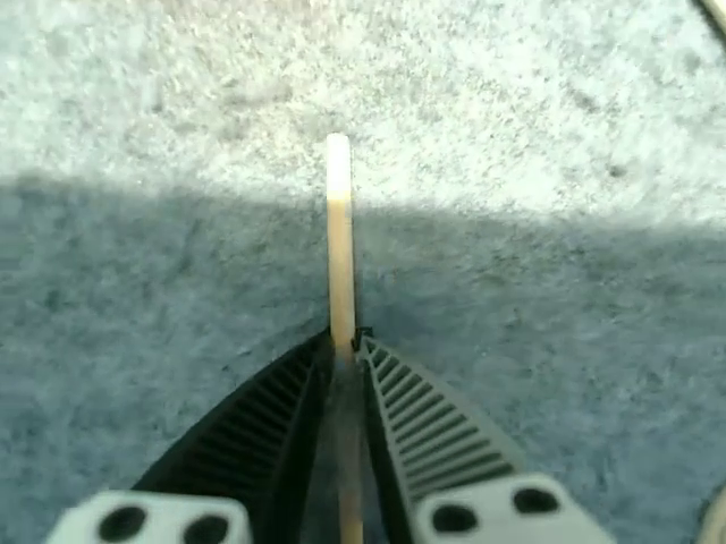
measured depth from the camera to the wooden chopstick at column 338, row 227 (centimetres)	12.0
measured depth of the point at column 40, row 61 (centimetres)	11.1
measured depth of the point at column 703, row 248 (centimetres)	12.4
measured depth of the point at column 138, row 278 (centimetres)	12.2
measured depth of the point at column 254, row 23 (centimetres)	11.1
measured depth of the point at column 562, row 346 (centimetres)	12.8
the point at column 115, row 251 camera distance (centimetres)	12.0
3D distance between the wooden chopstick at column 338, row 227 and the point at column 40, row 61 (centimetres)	7.4
